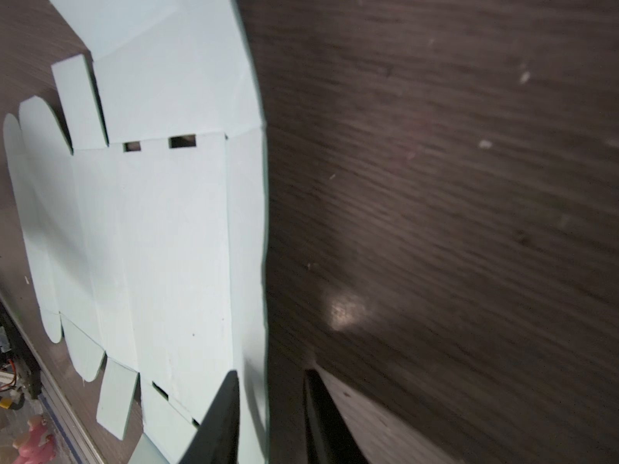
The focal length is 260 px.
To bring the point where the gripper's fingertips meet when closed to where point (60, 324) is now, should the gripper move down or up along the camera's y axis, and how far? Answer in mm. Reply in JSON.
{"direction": "down", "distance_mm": 35}

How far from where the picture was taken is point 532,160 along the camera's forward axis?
0.226 ft

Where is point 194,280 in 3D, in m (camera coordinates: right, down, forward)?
(-0.051, 0.020, 0.109)

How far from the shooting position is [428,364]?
8.8 cm

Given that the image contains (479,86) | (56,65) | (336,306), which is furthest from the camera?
(56,65)

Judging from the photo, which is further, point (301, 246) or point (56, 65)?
point (56, 65)

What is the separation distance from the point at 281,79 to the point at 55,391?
435 mm

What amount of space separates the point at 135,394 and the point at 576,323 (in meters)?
0.228

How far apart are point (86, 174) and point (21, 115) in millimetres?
101

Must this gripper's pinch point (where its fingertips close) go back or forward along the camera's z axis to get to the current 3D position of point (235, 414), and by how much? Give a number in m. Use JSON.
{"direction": "back", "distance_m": 0.017}

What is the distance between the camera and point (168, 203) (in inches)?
4.15

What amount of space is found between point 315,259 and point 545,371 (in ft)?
0.218

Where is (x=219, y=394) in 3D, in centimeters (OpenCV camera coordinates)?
(-2.8, 4.6, 7.5)

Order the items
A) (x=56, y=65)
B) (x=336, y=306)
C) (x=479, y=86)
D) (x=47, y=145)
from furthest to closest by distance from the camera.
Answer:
(x=47, y=145) > (x=56, y=65) > (x=336, y=306) > (x=479, y=86)

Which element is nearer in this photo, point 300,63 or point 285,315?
point 300,63

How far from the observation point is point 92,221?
5.59 inches

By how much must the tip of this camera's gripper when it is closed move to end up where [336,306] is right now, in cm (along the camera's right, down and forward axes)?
(2.4, -2.6, 0.5)

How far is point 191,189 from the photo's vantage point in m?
0.098

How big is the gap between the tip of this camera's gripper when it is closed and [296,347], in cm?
1.9

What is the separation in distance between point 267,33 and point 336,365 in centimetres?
11.4

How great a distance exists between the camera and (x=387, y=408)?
0.316ft

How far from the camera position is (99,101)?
119mm

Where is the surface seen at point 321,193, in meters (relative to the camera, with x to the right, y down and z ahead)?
(0.003, -0.012, 0.091)

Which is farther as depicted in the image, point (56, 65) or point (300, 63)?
point (56, 65)

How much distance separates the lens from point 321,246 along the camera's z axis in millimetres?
95

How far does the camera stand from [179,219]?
10.5 cm

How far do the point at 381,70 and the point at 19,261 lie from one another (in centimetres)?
41.1
